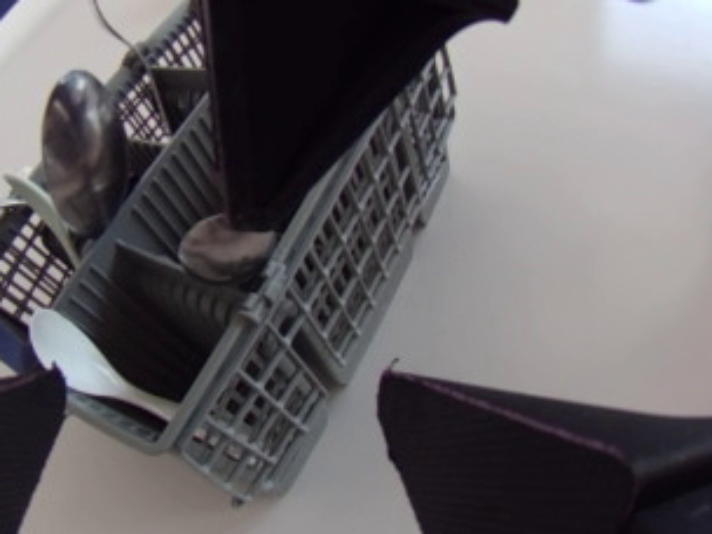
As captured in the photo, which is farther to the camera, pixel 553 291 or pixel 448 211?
pixel 448 211

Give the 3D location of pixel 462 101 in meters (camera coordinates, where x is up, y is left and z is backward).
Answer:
(0.109, -0.076, -0.343)

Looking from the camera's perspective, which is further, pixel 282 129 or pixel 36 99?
pixel 36 99

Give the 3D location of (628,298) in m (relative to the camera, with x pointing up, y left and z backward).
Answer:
(-0.017, -0.144, -0.251)

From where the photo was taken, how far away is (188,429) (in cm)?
14.3

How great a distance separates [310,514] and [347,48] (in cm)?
20.7

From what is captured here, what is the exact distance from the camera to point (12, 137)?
46.9 centimetres

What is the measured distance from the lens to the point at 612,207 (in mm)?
279

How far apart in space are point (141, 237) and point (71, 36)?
1.783ft

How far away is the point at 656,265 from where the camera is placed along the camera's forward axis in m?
0.255

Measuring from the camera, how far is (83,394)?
16.6 cm

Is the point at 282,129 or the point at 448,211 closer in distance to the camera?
the point at 282,129

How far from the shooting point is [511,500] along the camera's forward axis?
2.75 inches

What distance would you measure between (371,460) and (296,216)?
12.9 centimetres

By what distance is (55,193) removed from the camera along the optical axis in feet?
0.507

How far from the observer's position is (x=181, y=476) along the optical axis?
0.248 m

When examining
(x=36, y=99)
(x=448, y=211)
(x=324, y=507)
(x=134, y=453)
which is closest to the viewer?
(x=324, y=507)

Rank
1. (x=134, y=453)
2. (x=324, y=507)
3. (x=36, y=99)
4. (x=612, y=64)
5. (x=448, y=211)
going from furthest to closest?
(x=36, y=99)
(x=612, y=64)
(x=448, y=211)
(x=134, y=453)
(x=324, y=507)

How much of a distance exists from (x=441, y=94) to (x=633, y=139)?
141 millimetres

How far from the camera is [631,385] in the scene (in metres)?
0.229

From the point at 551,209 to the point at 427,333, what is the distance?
0.101 metres

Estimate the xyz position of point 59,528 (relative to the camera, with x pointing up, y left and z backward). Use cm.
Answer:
(-15.3, 15.8, -24.1)

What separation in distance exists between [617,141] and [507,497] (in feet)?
0.957
